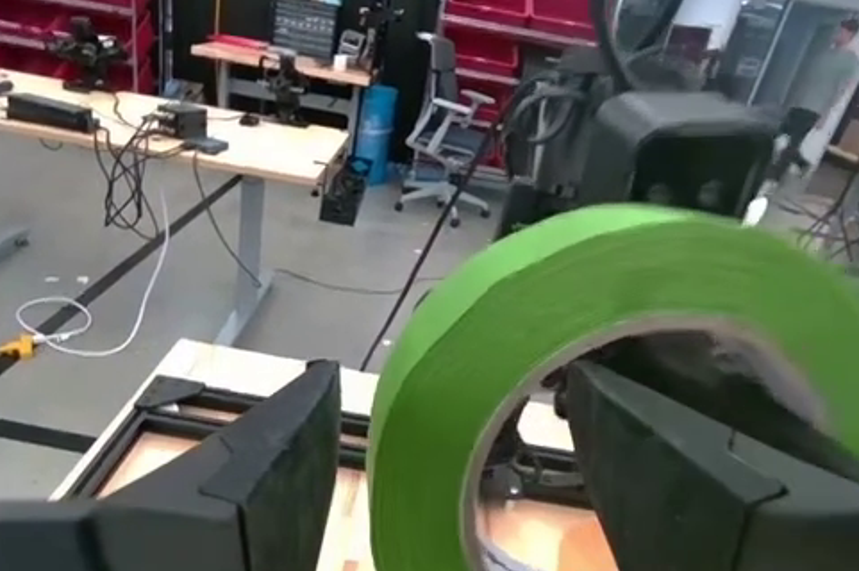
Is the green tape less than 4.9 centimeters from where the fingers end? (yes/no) yes
